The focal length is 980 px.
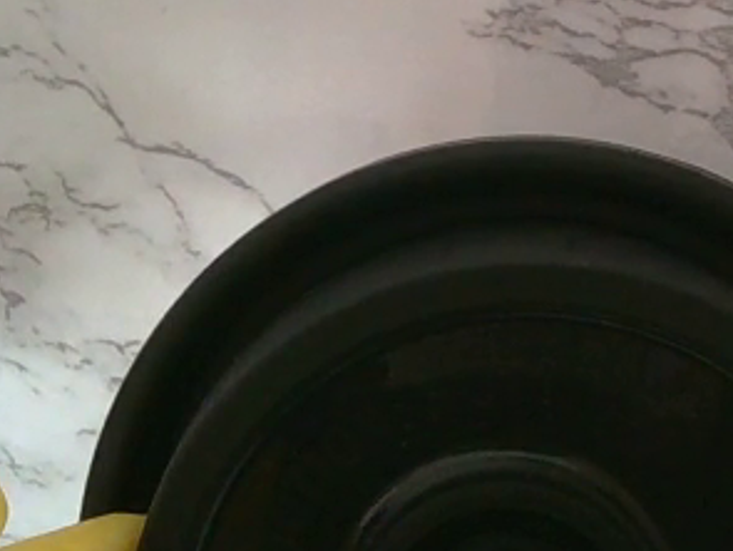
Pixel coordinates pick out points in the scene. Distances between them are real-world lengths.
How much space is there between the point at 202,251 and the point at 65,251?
0.101 feet

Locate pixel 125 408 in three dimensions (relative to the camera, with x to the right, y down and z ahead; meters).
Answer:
(-0.023, 0.013, 0.101)

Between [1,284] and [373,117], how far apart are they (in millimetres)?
87

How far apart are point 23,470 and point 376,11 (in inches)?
4.58

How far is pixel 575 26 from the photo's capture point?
151 millimetres

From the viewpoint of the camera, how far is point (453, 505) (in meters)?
0.08

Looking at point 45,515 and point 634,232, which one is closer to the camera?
point 634,232

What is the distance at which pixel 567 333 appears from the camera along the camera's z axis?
0.08 metres

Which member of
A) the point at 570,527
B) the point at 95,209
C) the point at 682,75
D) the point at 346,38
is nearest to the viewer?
the point at 570,527

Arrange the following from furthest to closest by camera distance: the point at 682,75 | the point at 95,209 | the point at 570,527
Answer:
the point at 95,209
the point at 682,75
the point at 570,527

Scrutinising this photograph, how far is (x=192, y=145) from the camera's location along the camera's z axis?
18.4 centimetres

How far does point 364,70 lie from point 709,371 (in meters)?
0.10

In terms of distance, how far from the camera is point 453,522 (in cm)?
8.4

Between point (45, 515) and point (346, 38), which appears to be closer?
point (346, 38)

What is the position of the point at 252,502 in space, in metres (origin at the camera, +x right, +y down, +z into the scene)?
(-0.009, 0.019, 0.087)

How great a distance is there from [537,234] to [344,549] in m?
0.03

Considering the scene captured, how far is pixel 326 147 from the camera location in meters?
0.17

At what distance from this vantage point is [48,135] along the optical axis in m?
0.20

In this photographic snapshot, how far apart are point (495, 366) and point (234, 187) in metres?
0.11

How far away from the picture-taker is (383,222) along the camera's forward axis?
94 mm

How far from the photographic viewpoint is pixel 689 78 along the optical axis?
0.14 meters

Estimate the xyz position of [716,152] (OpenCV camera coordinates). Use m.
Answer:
(0.054, -0.019, 0.143)

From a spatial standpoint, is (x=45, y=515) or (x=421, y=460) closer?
(x=421, y=460)
